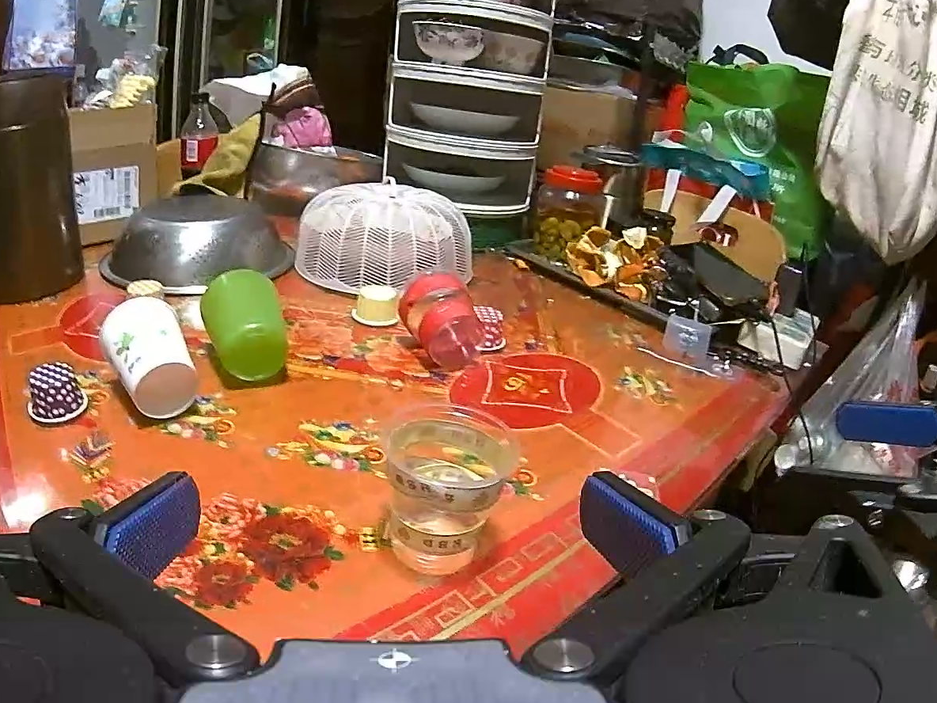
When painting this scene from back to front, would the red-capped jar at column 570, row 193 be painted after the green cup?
no

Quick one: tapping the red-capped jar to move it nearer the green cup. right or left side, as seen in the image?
right

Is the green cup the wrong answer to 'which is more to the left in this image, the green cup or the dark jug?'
yes

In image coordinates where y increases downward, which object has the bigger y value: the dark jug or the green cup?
the green cup

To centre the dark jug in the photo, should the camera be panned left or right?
left

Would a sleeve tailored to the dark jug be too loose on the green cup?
yes

